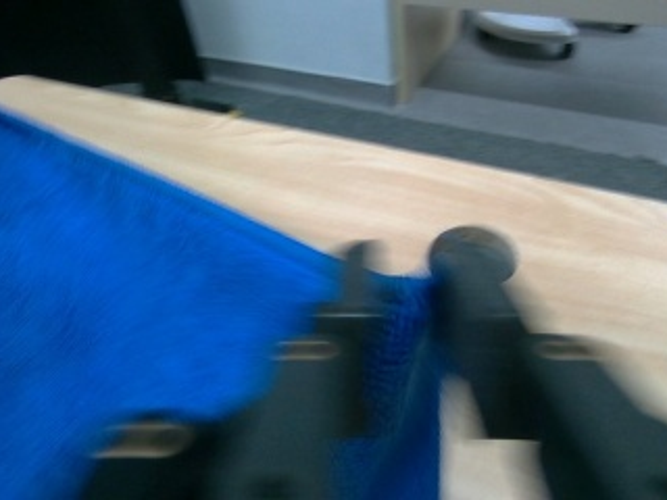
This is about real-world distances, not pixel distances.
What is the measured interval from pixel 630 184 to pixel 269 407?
4.254 ft

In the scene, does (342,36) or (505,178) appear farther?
(342,36)

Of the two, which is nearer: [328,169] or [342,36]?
[328,169]

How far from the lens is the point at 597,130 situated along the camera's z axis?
49.30 inches

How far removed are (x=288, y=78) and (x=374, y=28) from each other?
394mm

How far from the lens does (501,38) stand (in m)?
1.72

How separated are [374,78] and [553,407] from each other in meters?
1.53

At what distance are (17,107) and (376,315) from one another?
20.56 inches

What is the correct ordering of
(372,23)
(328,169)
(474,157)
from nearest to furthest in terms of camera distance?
(328,169) < (474,157) < (372,23)

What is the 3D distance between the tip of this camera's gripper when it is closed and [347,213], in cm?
18.8

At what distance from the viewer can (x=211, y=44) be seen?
1.70 metres

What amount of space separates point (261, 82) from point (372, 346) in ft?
5.75

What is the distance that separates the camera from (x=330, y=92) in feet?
5.16

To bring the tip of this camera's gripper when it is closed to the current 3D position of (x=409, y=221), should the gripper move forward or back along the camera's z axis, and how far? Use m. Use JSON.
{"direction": "forward", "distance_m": 0.172}

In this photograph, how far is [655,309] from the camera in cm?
21.5

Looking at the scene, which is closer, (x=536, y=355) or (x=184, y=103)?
(x=536, y=355)

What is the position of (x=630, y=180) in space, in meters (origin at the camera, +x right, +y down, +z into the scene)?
(0.761, -0.179, 1.097)

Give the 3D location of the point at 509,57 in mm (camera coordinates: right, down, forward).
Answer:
(647, -709, 1608)

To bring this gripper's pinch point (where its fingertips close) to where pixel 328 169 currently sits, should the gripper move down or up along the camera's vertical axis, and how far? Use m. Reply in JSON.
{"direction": "up", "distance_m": 0.065}

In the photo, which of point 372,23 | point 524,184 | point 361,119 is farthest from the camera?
point 361,119

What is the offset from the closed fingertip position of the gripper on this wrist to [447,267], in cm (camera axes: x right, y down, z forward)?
(0.5, -0.3, -2.0)

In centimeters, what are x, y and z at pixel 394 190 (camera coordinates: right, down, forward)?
(4.2, -4.0, 30.6)

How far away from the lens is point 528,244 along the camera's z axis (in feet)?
0.84

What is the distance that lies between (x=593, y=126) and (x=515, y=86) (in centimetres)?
31.3

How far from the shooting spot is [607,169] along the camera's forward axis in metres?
1.14

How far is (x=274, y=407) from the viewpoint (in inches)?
2.29

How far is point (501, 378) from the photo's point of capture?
0.07 m
